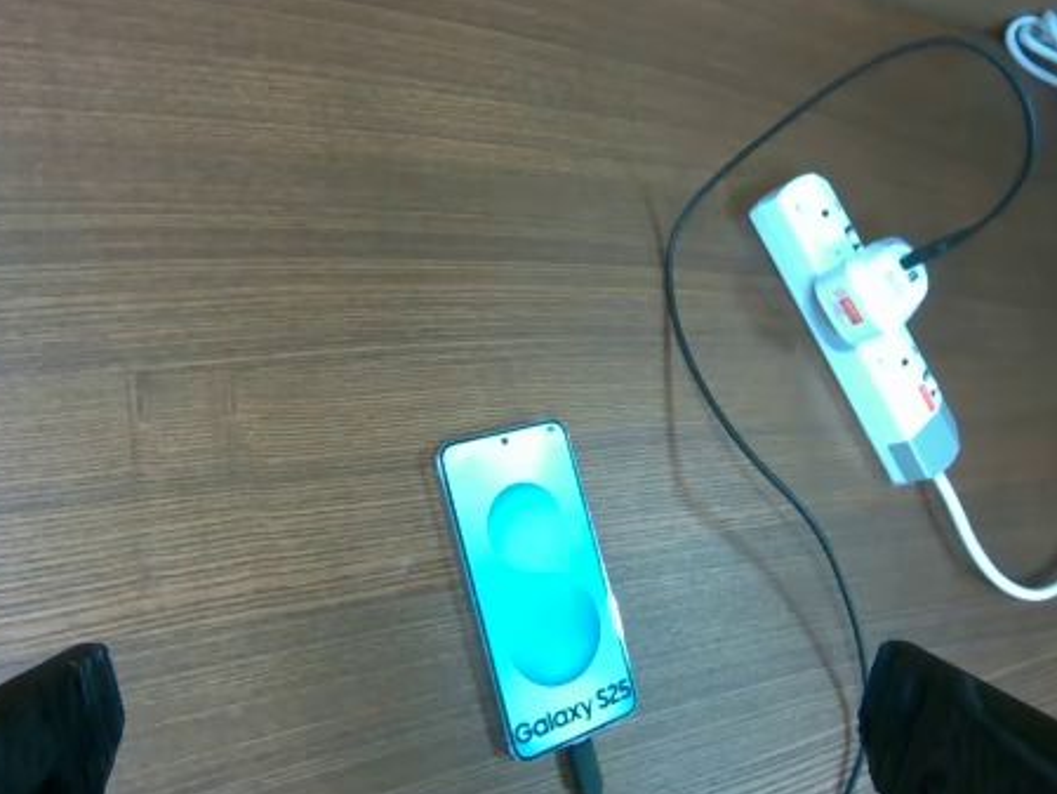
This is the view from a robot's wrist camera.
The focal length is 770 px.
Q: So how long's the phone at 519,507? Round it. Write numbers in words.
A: six inches
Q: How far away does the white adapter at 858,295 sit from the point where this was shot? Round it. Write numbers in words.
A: seventeen inches
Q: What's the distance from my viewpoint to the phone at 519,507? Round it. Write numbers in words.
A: fourteen inches
